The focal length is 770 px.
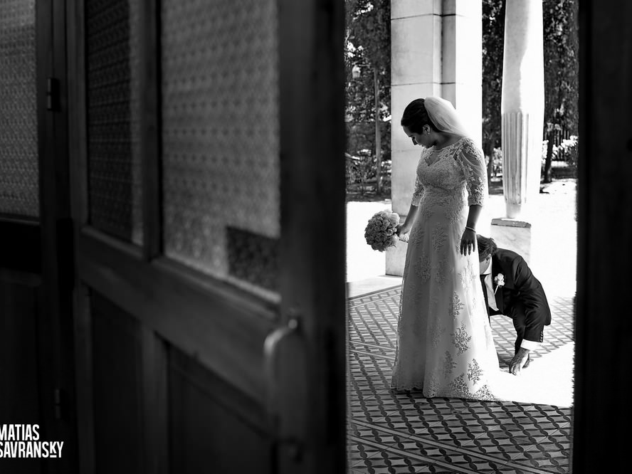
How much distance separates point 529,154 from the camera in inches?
366

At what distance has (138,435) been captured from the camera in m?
1.86

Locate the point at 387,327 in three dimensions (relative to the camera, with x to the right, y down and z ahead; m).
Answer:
(0.65, 0.82, 7.02)

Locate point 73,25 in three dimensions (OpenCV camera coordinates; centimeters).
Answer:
(-71, -62, 224)

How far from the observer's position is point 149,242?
170 cm

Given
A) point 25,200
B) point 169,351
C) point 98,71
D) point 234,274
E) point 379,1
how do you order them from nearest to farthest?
point 234,274 → point 169,351 → point 98,71 → point 25,200 → point 379,1

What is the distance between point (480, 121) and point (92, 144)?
6.95m

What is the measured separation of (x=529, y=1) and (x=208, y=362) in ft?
28.0

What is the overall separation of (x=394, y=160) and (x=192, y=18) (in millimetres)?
7444

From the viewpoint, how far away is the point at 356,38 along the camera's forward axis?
69.8 ft

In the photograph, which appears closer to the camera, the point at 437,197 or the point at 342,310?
the point at 342,310

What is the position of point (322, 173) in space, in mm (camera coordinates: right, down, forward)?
(10, -94, 1137)

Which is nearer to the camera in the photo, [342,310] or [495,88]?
[342,310]

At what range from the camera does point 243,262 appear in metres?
1.37

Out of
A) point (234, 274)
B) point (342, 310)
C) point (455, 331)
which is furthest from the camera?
point (455, 331)

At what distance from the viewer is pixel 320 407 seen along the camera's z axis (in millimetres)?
1157

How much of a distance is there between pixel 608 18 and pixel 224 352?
1.12 m

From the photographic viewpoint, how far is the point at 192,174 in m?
1.54

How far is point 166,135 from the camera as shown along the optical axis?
1.63 metres

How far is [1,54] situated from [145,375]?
1.51m

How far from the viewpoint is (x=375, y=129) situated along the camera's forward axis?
23.8 m

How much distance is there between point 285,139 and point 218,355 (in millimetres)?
444

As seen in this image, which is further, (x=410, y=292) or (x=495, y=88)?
(x=495, y=88)
